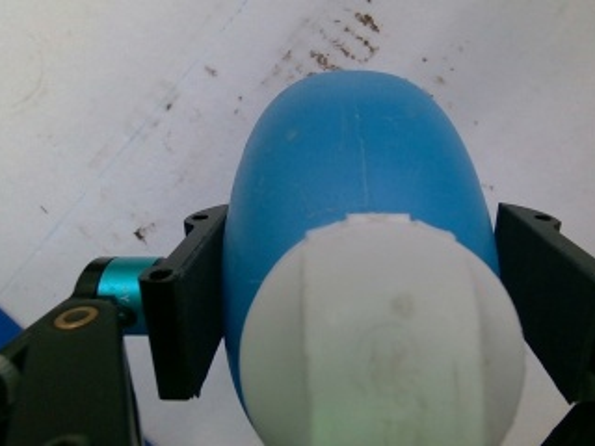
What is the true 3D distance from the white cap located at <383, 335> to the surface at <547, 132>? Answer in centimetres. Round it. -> around 23 cm
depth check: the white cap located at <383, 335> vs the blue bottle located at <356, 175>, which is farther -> the blue bottle
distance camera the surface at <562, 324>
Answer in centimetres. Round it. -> around 8 cm
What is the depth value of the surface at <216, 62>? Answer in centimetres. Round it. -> around 24 cm
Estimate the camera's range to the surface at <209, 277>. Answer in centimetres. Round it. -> around 9 cm
